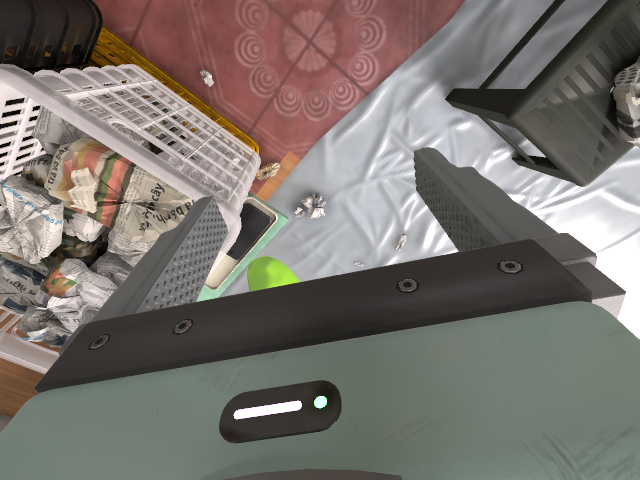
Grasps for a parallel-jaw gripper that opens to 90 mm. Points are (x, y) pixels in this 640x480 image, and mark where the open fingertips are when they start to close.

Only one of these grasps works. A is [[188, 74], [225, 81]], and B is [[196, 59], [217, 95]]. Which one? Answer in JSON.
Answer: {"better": "B", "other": "slips"}

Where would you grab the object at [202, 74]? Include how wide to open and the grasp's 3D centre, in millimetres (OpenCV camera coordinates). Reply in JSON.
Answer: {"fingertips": [[199, 84], [215, 71]], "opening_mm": 48, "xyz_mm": [-255, -367, 742]}

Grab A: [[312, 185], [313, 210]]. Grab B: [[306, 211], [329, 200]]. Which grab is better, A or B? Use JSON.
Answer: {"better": "B", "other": "finger_hits_object"}

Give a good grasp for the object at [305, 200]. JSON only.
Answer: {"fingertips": [[299, 195], [327, 209]]}

